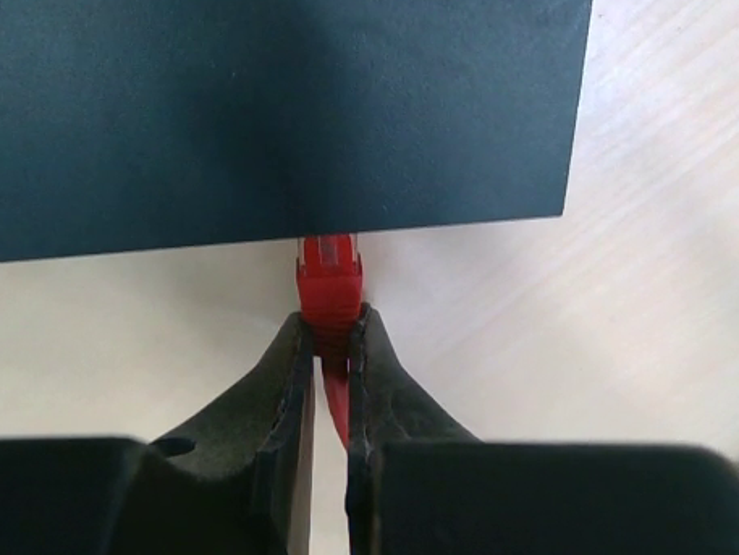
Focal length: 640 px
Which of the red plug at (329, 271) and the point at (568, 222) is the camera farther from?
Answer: The point at (568, 222).
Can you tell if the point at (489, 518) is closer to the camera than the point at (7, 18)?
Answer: Yes.
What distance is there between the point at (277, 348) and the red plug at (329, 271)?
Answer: Approx. 2.4 centimetres.
